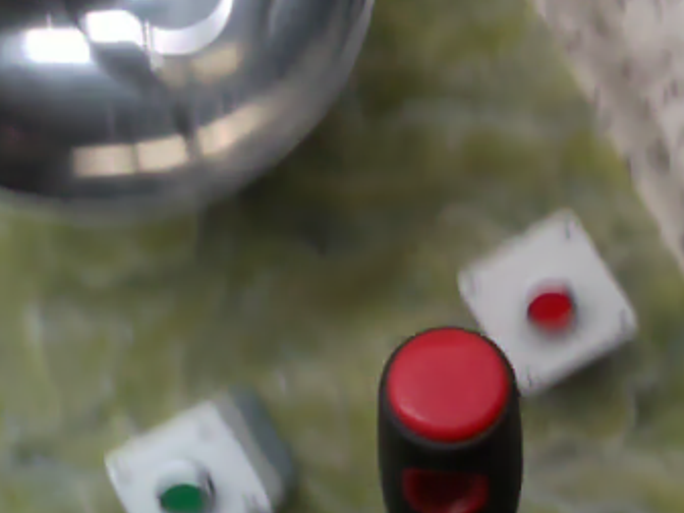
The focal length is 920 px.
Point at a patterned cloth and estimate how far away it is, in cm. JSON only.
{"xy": [678, 84], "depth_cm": 53.4}
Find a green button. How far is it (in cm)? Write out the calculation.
Pixel: (186, 497)
Edge pixels: (159, 500), (210, 500)
Size in the image = 210 - 159 = 51 px
True size ≈ 2.7 cm
Distance = focal length · true size / size in the image = 920 · 2.7 / 51 = 48.7 cm
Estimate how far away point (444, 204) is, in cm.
56.8
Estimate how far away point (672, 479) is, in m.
0.585
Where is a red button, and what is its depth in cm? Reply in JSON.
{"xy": [552, 310], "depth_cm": 47.9}
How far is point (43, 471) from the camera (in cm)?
59.0
